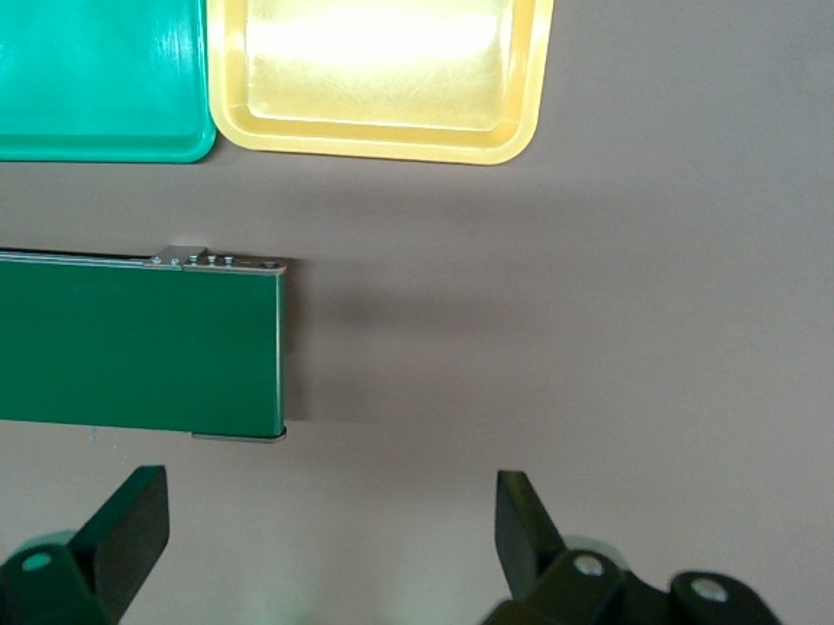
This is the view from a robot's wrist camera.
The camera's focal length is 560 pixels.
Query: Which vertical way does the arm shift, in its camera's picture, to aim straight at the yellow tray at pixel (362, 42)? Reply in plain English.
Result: The gripper, to aim squarely at the yellow tray, must move in the image up.
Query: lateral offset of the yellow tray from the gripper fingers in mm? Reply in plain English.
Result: The horizontal offset in the image from the tool tip to the yellow tray is 4 mm right.
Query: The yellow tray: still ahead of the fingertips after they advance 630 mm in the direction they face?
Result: No.
